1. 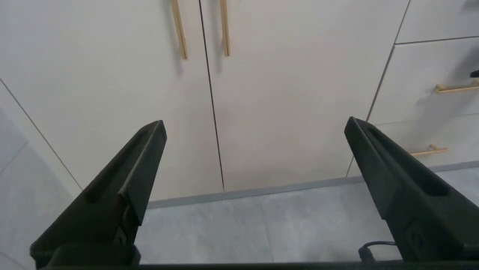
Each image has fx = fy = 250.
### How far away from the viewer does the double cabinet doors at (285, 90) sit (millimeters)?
Its depth is about 561 millimetres.

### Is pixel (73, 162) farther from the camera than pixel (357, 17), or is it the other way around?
It would be pixel (73, 162).

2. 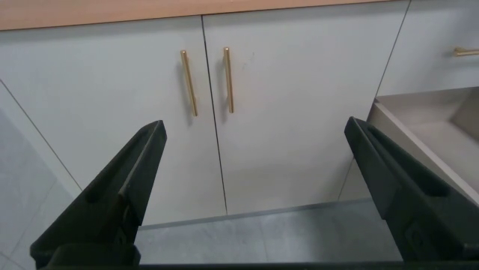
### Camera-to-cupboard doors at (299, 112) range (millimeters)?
603 millimetres, roughly.

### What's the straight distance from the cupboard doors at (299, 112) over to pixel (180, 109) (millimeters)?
Somewhere around 284 millimetres.

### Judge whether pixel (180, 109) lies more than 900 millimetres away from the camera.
no

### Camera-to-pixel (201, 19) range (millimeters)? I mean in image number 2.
Pixel (201, 19) sits about 430 millimetres away.

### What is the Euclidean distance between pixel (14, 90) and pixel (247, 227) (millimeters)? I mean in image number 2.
Approximately 783 millimetres.

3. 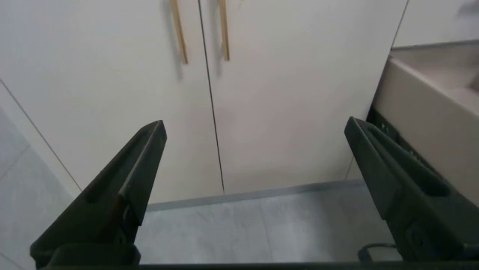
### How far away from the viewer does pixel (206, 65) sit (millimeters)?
Somewhere near 493 millimetres.

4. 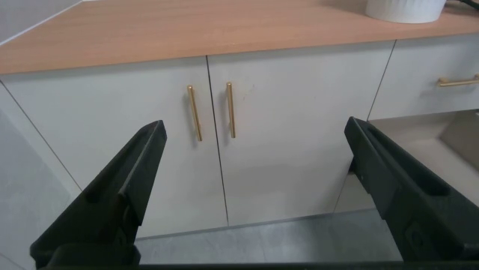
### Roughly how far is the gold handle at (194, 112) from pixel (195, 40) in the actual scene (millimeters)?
I get 140 millimetres.

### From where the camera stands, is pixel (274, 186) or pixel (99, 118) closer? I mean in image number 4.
Pixel (99, 118) is nearer.

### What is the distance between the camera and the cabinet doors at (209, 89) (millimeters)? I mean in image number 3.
Looks like 530 millimetres.

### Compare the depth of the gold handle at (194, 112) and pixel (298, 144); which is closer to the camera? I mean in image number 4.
It looks like the gold handle at (194, 112) is nearer.

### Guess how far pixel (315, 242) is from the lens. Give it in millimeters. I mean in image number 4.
The depth is 953 millimetres.

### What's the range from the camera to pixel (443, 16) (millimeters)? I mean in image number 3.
Approximately 505 millimetres.

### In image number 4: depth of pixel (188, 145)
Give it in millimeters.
I'd estimate 609 millimetres.

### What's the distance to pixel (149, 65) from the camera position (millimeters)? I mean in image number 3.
Estimated at 476 millimetres.

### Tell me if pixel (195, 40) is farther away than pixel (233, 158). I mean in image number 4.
no

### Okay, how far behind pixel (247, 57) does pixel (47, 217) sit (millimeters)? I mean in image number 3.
96 millimetres.

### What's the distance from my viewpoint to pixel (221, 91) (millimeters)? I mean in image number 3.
It's 538 millimetres away.

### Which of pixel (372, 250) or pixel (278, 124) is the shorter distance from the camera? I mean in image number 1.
That's pixel (278, 124).

